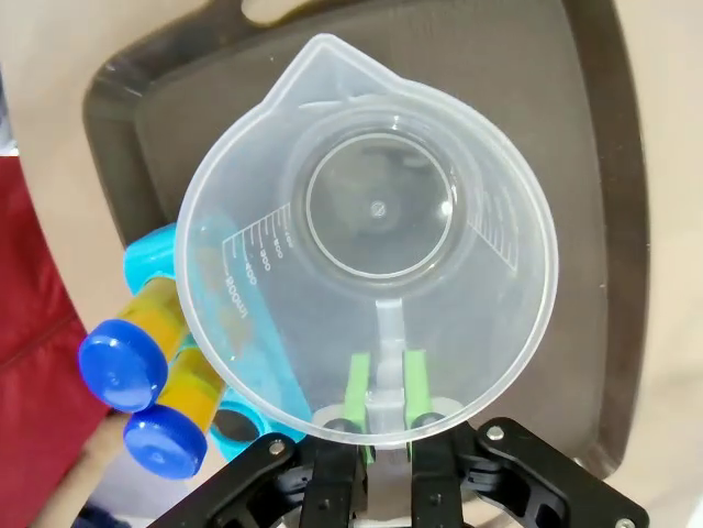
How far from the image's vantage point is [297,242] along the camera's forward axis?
0.179 m

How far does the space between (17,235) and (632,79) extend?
0.485 meters

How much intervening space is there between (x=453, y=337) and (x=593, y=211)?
0.143 meters

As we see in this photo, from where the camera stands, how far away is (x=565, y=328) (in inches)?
9.17

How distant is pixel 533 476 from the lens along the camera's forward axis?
8.0 cm

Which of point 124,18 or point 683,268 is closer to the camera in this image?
point 124,18

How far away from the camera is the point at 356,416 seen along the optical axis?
102mm

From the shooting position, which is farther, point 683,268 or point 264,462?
point 683,268

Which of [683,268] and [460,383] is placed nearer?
[460,383]

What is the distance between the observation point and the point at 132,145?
19.4 centimetres

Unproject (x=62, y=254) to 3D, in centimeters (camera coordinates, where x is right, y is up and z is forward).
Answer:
(-20.7, 1.1, 22.9)

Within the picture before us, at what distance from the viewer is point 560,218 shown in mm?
207

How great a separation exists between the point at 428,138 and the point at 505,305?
89 mm

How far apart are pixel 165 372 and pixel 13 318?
0.280 m

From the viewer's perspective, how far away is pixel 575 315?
9.03 inches

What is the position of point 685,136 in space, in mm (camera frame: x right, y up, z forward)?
(218, 88, 186)

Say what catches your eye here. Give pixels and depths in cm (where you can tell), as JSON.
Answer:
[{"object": "beaker", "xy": [374, 220]}, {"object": "small blue rack", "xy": [148, 259], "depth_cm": 16.4}]

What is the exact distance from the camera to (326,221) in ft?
0.640
